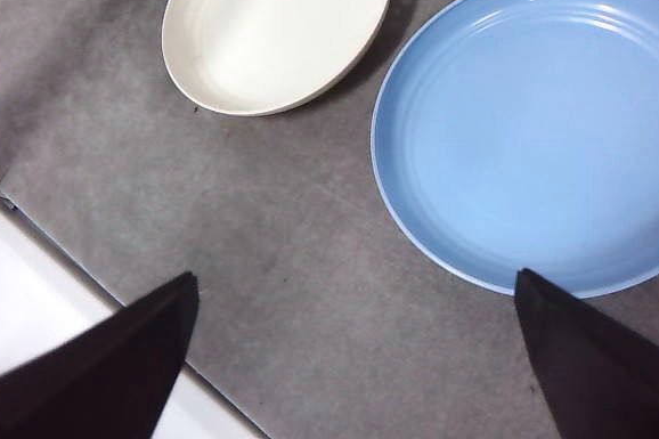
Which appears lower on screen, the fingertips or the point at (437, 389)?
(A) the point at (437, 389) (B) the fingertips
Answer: A
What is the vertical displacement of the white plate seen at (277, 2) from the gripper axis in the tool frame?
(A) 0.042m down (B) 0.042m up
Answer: B
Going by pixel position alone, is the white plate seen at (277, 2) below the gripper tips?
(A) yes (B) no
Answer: B
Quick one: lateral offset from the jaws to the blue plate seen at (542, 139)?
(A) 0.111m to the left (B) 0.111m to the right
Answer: B
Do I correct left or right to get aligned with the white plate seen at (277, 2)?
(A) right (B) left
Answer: B
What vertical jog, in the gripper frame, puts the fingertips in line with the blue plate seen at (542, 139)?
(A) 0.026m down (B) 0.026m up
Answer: A
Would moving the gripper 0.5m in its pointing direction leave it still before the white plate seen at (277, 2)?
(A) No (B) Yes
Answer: A
